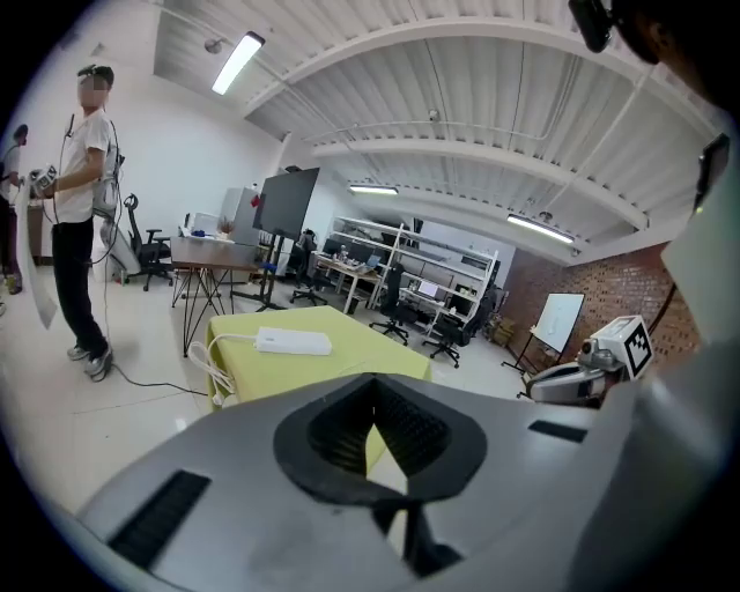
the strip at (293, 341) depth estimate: 0.47 meters
